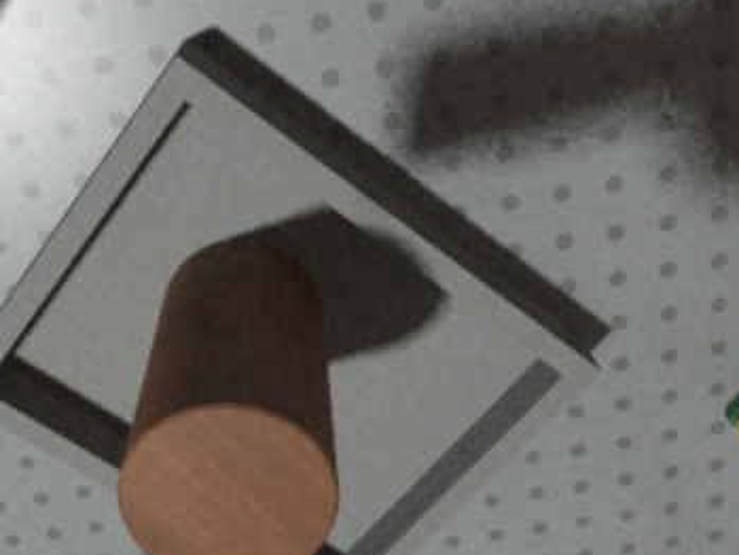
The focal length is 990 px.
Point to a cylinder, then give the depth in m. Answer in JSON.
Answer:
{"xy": [233, 420], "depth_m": 0.159}

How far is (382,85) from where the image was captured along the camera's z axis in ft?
0.72

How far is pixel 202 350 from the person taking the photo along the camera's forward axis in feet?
0.58

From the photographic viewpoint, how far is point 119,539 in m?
0.26

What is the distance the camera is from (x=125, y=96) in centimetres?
21.4

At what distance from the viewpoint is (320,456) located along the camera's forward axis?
0.536 ft

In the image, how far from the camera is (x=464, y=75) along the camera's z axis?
21.9 centimetres

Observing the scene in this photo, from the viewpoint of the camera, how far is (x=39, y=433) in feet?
0.74

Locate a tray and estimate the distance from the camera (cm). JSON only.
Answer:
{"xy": [384, 323], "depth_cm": 23.8}

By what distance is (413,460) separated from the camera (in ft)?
0.83
